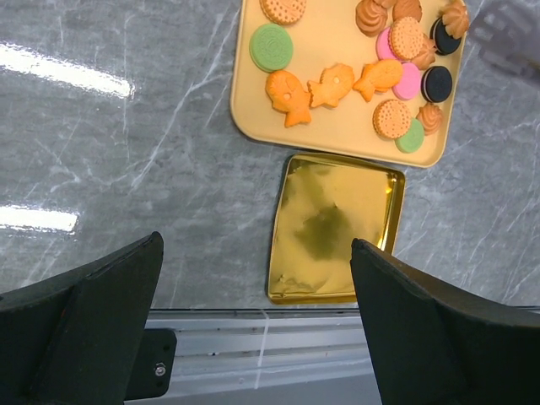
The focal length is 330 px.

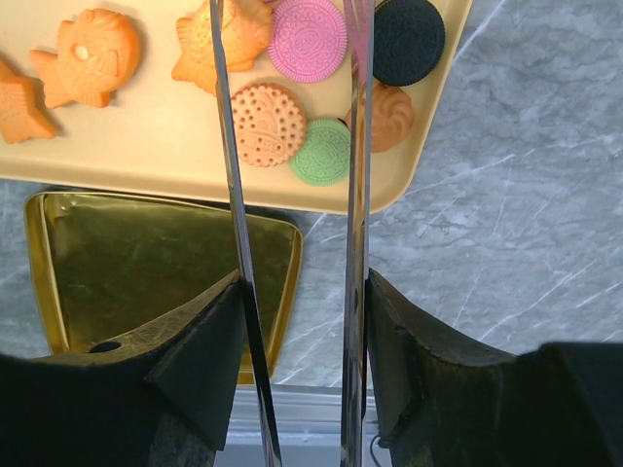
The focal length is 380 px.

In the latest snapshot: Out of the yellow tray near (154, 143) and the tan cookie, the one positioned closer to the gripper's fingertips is the tan cookie.
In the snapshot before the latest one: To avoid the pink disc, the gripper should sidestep left.
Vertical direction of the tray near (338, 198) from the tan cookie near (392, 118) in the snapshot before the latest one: down
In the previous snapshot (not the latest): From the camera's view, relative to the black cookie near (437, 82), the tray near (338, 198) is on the left.
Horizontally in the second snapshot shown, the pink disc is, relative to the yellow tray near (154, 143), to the right.
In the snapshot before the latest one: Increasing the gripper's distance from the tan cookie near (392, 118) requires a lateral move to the left.
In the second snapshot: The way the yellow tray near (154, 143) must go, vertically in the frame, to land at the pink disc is up.
